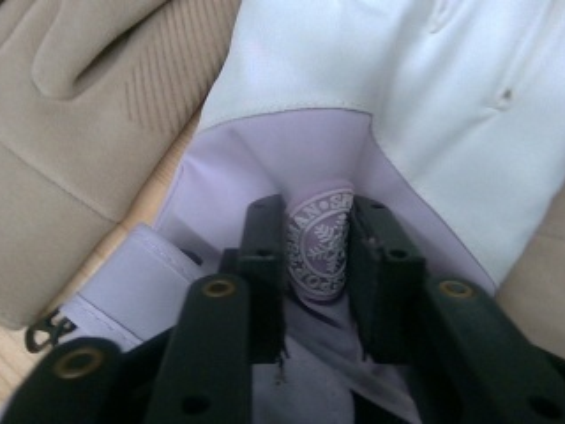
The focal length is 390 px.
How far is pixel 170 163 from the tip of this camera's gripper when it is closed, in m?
0.055

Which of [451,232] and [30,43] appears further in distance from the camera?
[30,43]

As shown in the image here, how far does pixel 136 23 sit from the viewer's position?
143 millimetres

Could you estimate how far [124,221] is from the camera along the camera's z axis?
127 mm

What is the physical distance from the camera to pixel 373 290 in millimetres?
75

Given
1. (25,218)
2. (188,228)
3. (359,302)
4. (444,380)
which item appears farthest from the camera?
(25,218)

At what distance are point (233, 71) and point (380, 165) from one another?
0.152 feet

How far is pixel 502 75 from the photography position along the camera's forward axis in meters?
0.100

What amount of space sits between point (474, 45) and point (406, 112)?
2.4 cm

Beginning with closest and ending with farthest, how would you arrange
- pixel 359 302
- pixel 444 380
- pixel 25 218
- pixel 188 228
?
pixel 444 380, pixel 359 302, pixel 188 228, pixel 25 218

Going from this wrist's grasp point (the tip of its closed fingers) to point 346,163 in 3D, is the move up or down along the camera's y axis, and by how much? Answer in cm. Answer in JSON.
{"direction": "up", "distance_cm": 1.9}

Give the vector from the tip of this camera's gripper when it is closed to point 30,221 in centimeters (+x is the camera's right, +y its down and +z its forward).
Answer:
(-9.2, -0.3, 1.4)

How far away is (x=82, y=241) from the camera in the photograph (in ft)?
0.412

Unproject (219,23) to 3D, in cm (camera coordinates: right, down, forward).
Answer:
(-2.3, -7.0, 14.2)

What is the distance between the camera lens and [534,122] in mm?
101

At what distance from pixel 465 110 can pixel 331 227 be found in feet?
0.156

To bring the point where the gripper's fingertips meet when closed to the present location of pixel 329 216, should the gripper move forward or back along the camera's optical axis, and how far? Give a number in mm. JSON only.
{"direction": "back", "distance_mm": 18}

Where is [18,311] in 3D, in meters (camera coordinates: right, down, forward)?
(-0.084, 0.032, 0.120)

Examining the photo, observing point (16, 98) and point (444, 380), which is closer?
point (444, 380)

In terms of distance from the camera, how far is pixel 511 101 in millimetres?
101

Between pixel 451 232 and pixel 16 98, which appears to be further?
pixel 16 98

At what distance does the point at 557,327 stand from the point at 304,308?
72mm

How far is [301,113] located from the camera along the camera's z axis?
0.304 ft

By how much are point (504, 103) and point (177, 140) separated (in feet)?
0.331

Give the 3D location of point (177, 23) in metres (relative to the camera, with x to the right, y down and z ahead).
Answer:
(-0.040, -0.071, 0.144)

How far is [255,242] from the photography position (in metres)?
0.079
